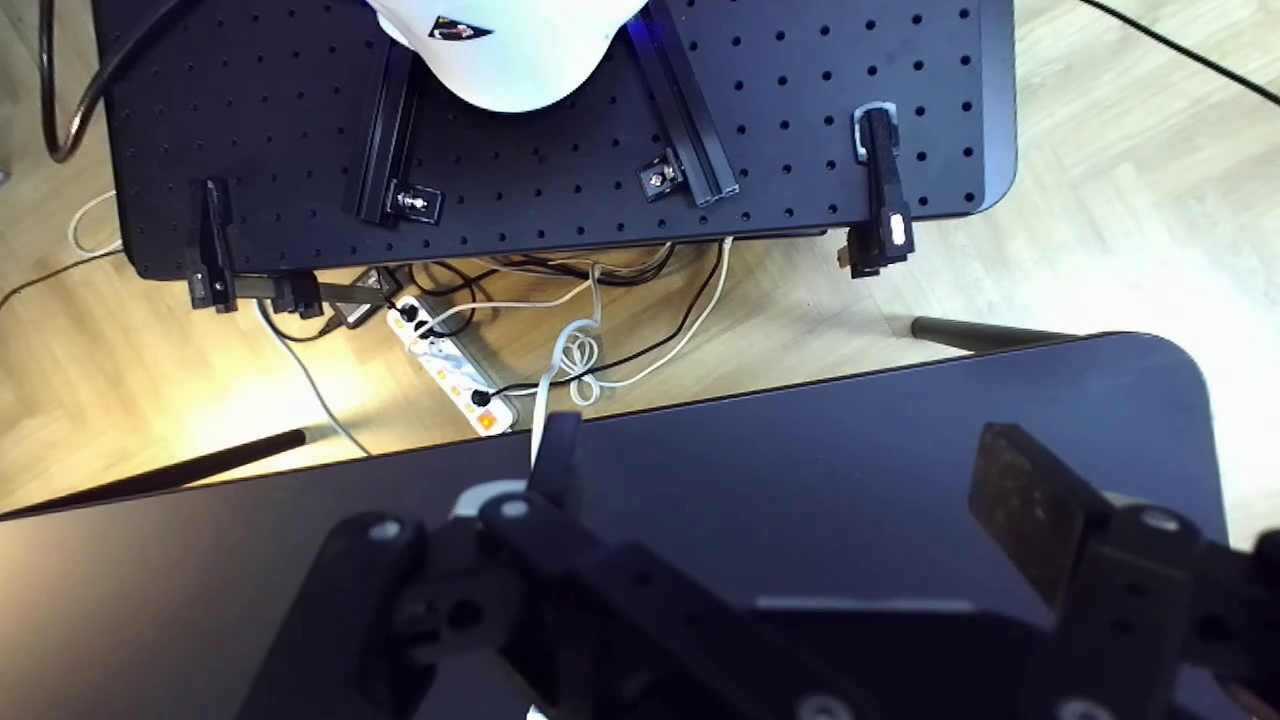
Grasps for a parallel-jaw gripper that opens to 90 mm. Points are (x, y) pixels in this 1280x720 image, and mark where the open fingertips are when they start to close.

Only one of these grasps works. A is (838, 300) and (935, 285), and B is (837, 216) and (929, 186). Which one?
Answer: B

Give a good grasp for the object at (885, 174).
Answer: [[853, 191], [913, 180]]

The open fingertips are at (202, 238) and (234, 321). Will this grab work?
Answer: No

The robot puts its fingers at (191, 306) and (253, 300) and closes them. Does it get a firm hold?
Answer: Yes

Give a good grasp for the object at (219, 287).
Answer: [[180, 285], [258, 275]]

